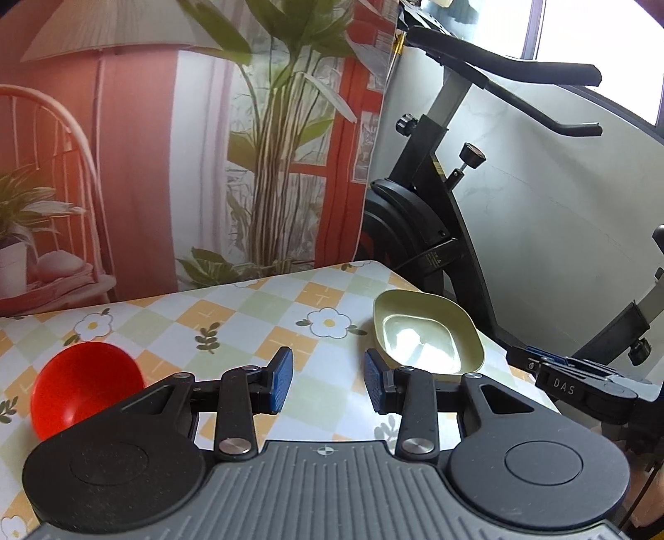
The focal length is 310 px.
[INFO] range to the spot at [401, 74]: 87 cm.
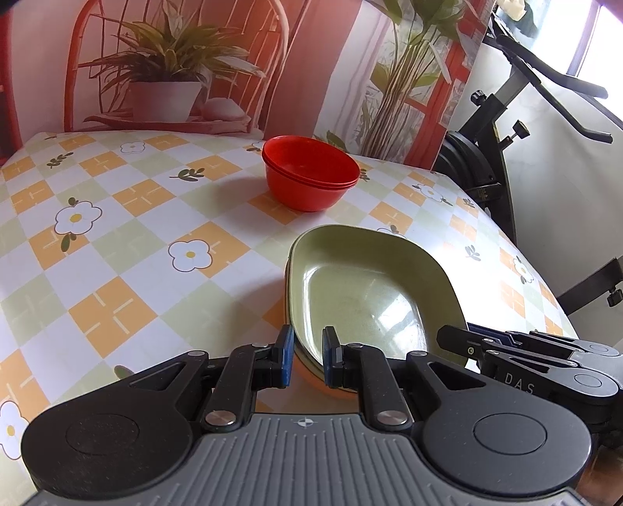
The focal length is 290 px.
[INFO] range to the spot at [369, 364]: 9 cm.
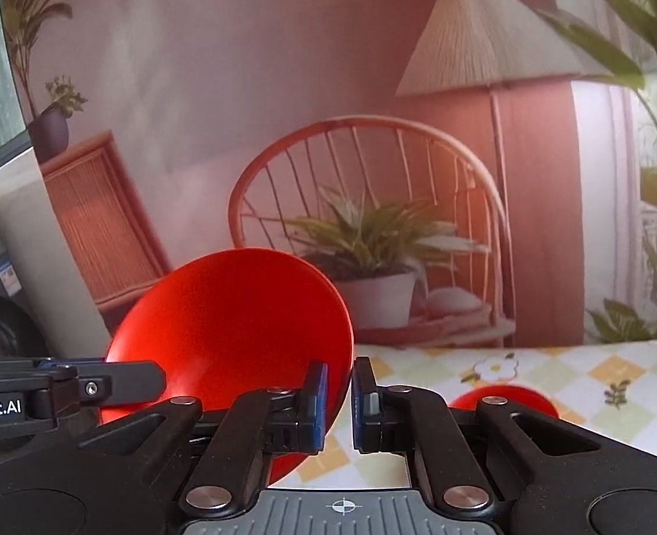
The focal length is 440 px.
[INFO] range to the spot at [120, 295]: 78 cm.
